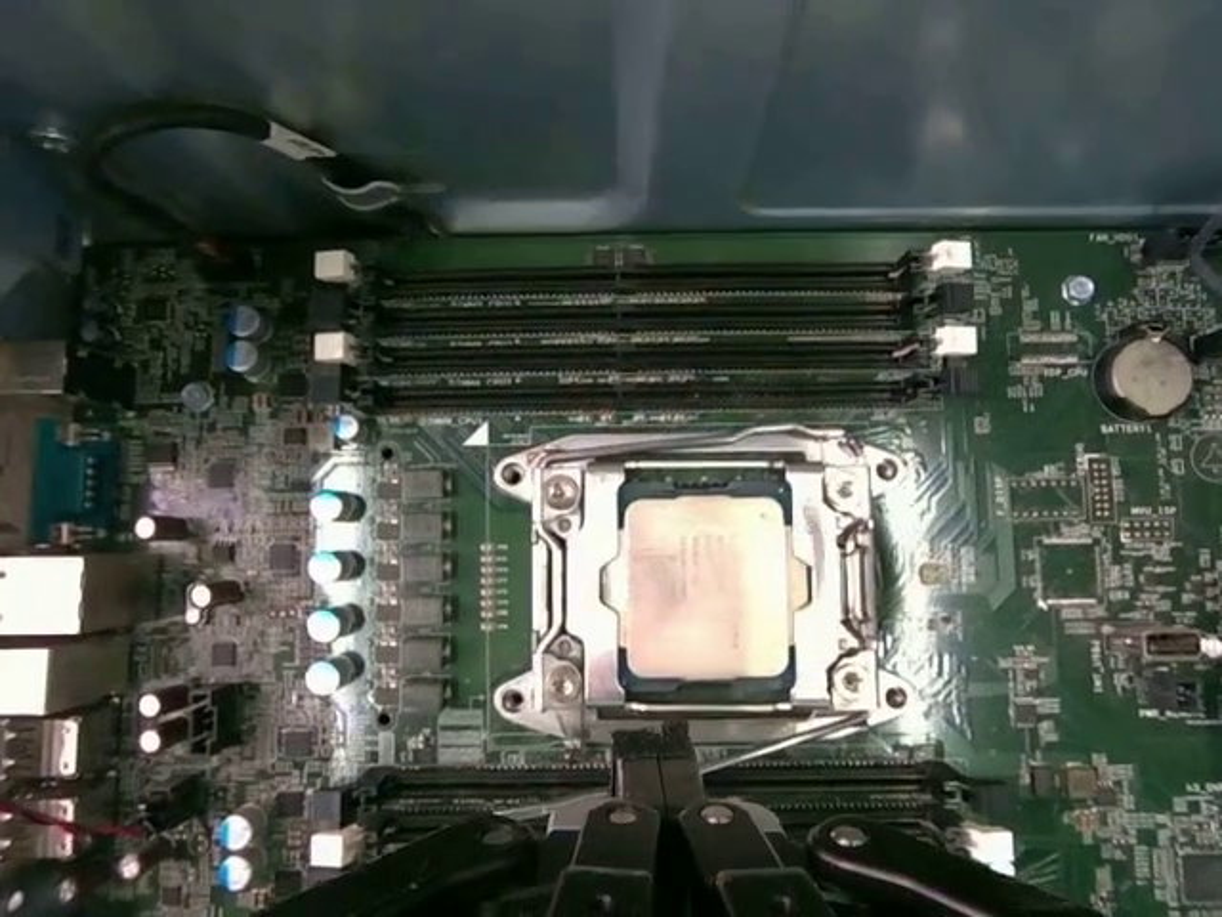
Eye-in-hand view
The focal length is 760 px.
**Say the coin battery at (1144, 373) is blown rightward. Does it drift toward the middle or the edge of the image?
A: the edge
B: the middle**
A

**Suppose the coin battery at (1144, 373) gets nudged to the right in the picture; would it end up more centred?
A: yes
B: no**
B

